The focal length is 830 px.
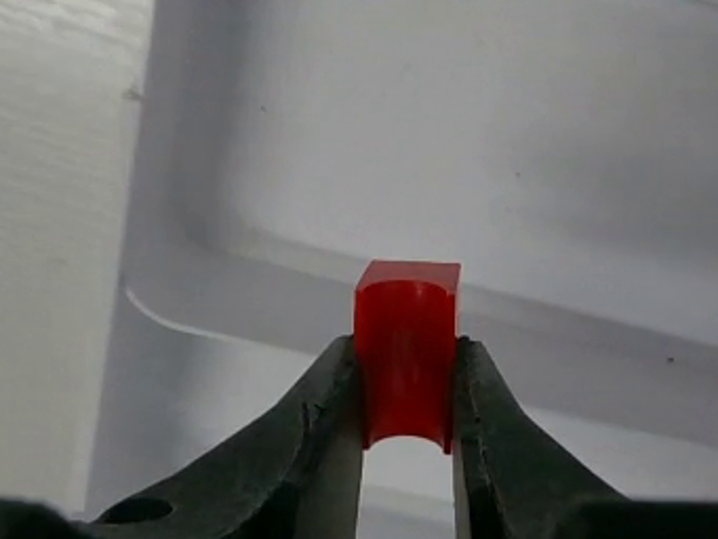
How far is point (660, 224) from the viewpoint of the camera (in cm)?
21.0

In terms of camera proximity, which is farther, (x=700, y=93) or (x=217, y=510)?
(x=700, y=93)

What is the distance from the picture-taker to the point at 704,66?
0.620ft

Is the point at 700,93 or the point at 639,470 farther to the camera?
the point at 639,470

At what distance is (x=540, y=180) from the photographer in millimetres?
207

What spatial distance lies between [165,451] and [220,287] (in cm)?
7.6

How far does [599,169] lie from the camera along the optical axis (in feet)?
0.669

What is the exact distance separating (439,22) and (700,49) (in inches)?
2.44

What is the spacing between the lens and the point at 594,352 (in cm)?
22.5

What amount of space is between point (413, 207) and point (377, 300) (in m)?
0.082

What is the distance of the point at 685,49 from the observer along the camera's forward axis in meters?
0.188

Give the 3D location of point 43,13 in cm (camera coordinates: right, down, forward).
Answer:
(-7.5, -6.1, 20.3)

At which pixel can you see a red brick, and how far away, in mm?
(409, 302), 134 mm

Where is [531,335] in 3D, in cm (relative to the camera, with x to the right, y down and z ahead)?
(4.8, 1.8, 22.5)

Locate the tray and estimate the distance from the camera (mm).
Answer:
[380,133], 205 mm

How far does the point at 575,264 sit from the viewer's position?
217 mm

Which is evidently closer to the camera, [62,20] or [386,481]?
[386,481]

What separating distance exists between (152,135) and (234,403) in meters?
0.100

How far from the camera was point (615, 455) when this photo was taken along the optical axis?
25.1cm
